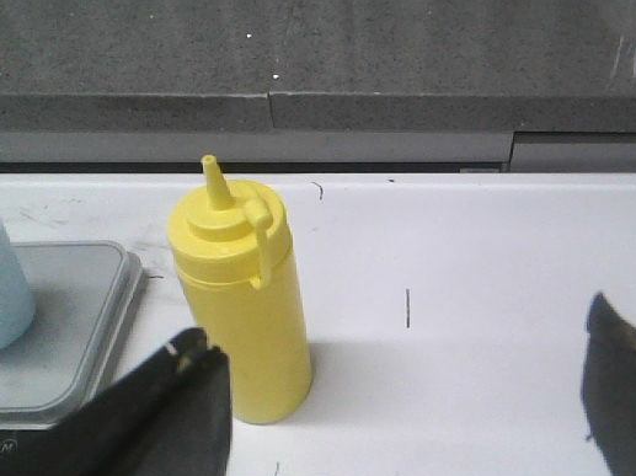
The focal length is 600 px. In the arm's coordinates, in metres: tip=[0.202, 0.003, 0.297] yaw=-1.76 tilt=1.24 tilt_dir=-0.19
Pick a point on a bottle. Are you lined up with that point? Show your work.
Bottle: pixel (230, 239)
Spot straight below the gripper: below the image
Offset right in the image ≈ -0.085 m
Offset up in the image ≈ 0.148 m
Image right, in the arm's axes = (cos(yaw), sin(yaw)) = (cos(-1.76), sin(-1.76)) = (-0.188, -0.982)
Image up, in the arm's axes = (-sin(yaw), cos(yaw)) = (0.982, -0.188)
Move = offset right × image right + offset up × image up = -0.085 × (-0.188, -0.982) + 0.148 × (0.982, -0.188) = (0.161, 0.056) m
Goal = tip + move = (0.202, 0.003) + (0.161, 0.056) = (0.363, 0.059) m
Length of the move = √(0.161² + 0.056²) = 0.170 m
Lined up (within 0.02 m)? 0.170 ≥ 0.02, so no
